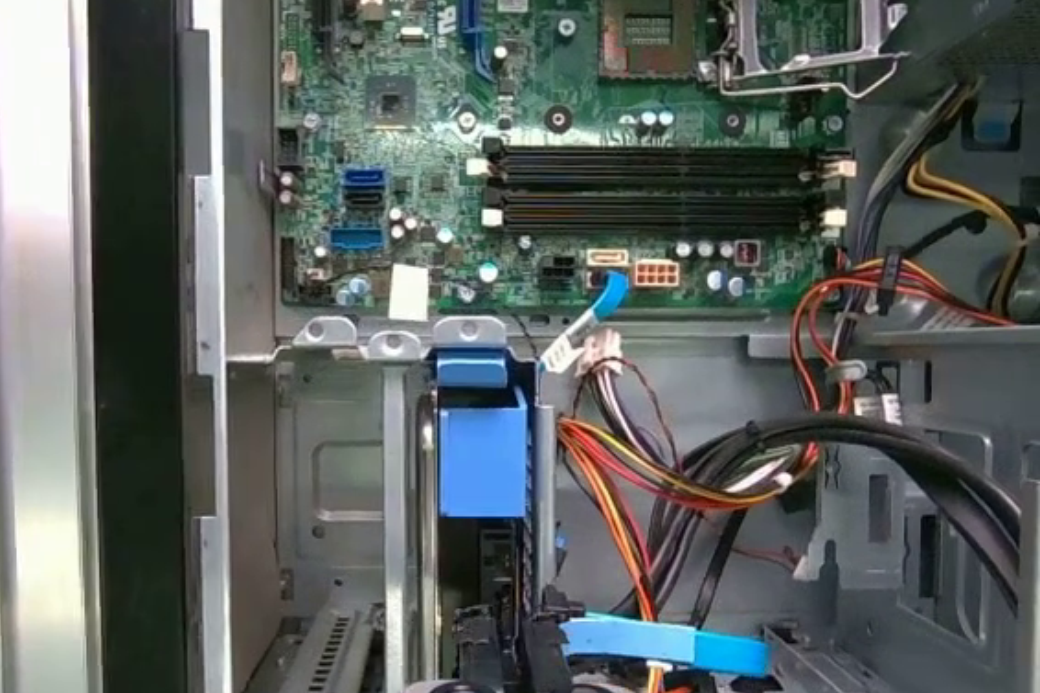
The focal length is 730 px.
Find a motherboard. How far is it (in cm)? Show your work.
Location: (508, 122)
Endpoints: (278, 122), (846, 122)
Apparent span = 846 - 278 = 568 px
Actual span ≈ 24.5 cm
Depth = focal length · actual span / apparent span = 730 · 24.5 / 568 = 31.5 cm
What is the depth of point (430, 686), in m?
0.125
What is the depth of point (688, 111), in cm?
31.3
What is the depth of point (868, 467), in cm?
27.7
